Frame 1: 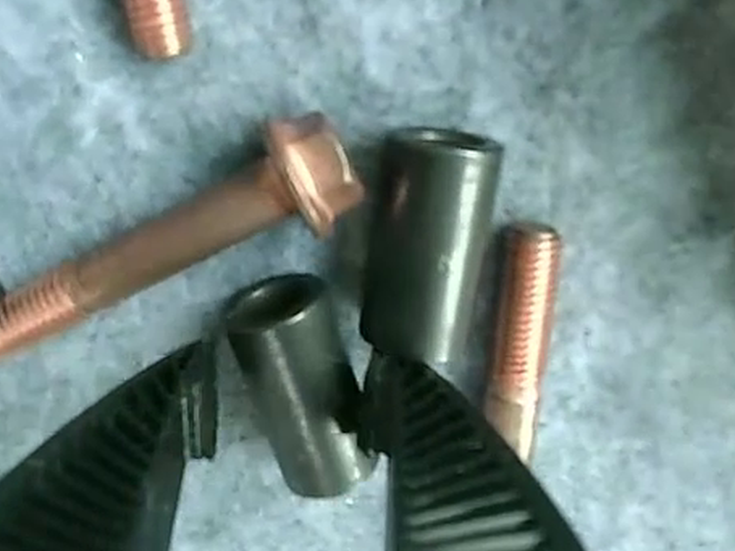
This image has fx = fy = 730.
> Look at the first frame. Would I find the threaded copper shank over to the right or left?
right
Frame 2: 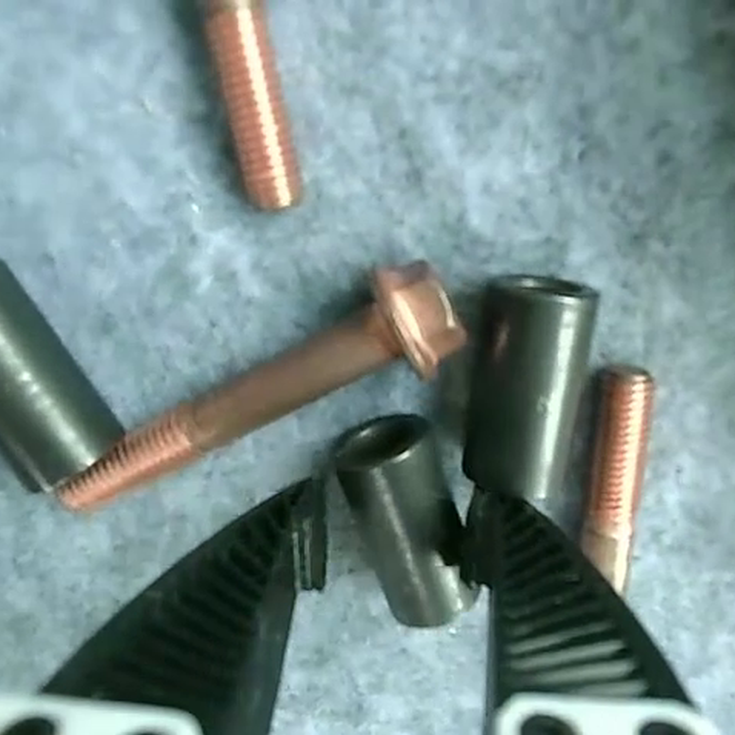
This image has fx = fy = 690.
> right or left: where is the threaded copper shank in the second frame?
right
